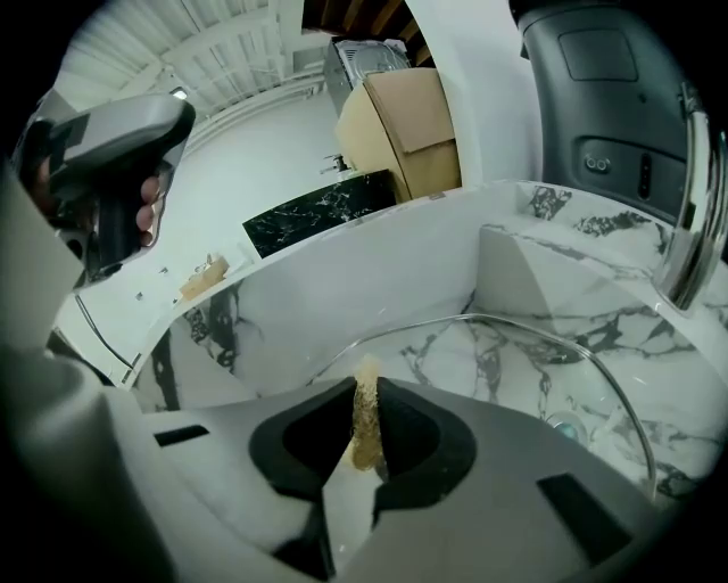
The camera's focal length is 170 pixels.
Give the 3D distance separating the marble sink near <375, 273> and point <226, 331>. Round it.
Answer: 0.14 m
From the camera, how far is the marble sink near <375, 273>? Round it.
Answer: 0.15 m
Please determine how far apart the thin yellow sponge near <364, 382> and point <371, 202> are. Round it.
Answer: 0.57 m
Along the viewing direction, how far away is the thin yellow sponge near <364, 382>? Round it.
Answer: 0.10 m
